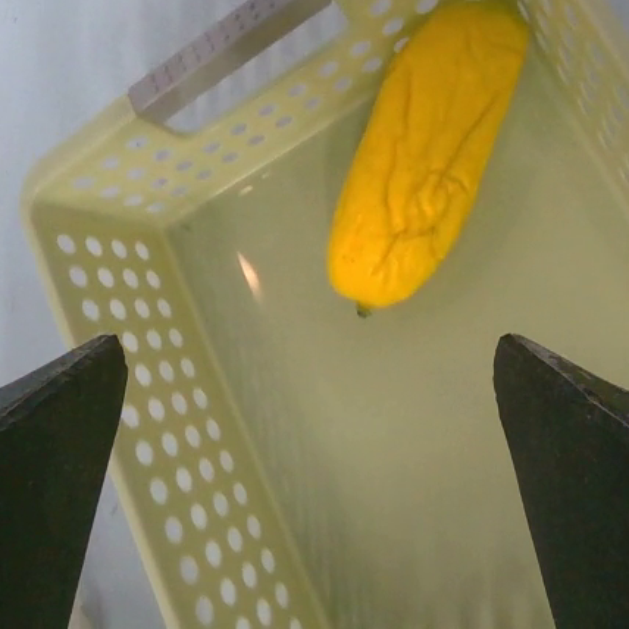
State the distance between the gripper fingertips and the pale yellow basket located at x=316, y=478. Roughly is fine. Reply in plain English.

0.15 m.

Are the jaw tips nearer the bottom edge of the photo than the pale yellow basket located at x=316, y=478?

No.

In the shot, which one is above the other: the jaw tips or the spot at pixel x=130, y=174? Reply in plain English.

In the shot, the spot at pixel x=130, y=174 is above the jaw tips.

